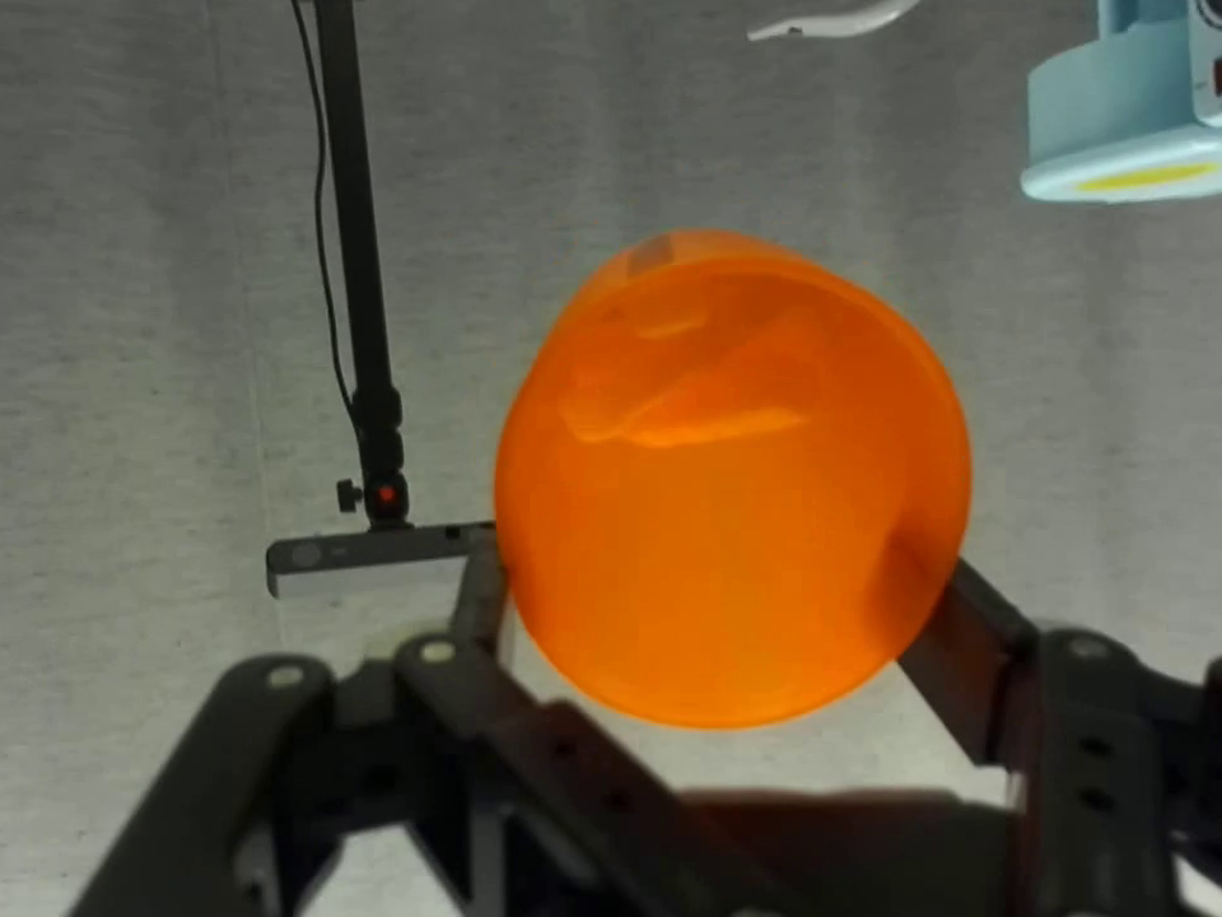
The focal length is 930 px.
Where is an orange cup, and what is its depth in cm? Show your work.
Location: (733, 562)
Endpoints: (618, 710), (840, 277)
Span in the image = sqrt((840 - 618)^2 + (710 - 277)^2) = 487 px
True span ≈ 8.3 cm
Distance = focal length * true span / span in the image = 930 * 8.3 / 487 = 15.9 cm
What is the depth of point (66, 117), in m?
0.96
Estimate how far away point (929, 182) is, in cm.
108.7
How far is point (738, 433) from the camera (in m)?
0.15
